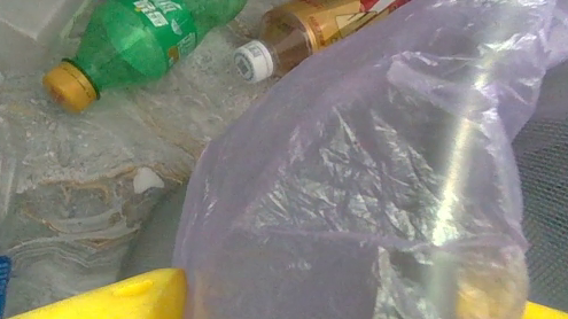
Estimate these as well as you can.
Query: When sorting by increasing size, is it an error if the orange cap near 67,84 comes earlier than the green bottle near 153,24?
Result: no
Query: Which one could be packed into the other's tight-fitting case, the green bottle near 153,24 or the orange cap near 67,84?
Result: the orange cap
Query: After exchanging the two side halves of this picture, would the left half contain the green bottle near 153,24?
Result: no
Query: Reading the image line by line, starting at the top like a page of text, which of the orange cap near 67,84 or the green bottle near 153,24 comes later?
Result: the orange cap
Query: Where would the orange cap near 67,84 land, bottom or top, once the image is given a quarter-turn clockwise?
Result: top
